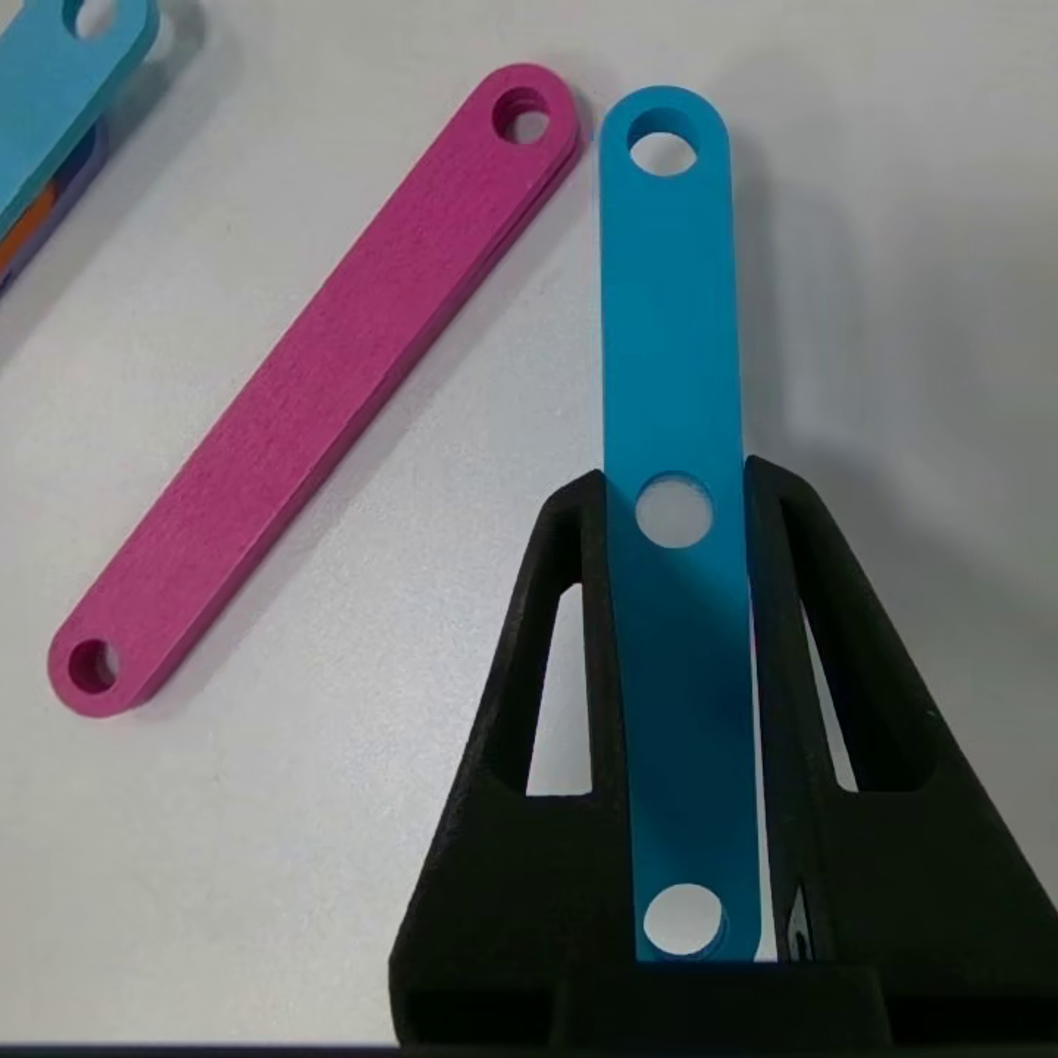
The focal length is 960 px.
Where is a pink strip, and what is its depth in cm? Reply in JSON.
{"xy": [479, 185], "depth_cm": 14.8}
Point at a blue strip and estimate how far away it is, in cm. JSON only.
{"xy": [41, 85], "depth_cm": 15.3}
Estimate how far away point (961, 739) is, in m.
0.143
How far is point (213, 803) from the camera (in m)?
0.158
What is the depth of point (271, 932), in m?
0.156
